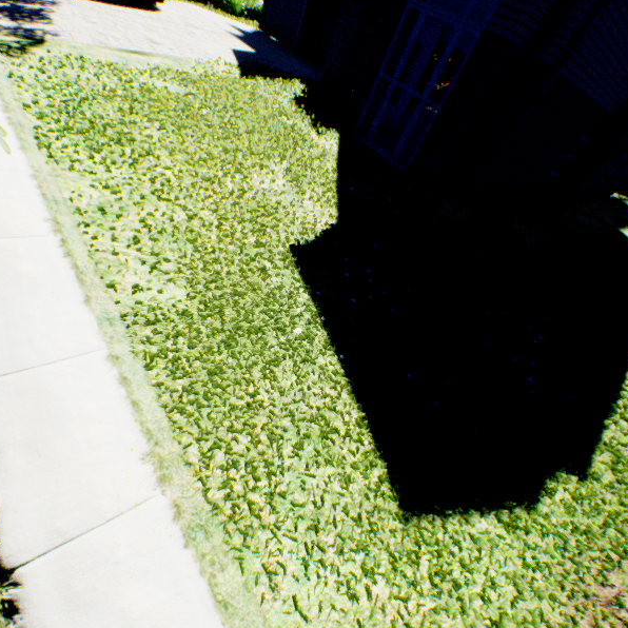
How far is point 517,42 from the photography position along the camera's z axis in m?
8.01

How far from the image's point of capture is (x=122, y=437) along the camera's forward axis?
3275 mm

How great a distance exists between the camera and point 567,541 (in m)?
4.08

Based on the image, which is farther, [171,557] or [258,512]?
[258,512]

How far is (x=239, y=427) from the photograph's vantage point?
3.87 metres

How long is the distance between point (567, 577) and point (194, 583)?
4.05 m

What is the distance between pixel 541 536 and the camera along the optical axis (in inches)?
161

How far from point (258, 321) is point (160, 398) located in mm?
1808

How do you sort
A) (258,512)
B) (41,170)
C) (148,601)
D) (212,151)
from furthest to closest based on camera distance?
(212,151)
(41,170)
(258,512)
(148,601)

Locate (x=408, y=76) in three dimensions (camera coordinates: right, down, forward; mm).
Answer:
(3507, -8881, 12781)

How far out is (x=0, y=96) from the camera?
686cm

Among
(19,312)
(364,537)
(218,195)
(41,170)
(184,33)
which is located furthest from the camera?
(184,33)

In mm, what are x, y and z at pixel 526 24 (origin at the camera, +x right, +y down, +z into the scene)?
(4752, -6488, 7742)

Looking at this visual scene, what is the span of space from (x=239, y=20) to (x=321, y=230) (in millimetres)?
23112

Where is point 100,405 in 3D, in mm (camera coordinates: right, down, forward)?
(-2201, 939, 3411)

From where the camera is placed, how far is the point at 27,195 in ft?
16.9

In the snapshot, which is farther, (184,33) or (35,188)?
(184,33)

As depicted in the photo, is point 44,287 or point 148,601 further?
point 44,287

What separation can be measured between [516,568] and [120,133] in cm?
1047

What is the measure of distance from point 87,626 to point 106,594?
186 millimetres

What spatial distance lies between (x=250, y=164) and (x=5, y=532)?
26.6 ft

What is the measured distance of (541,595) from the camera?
3665 millimetres

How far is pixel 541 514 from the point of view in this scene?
4258 mm
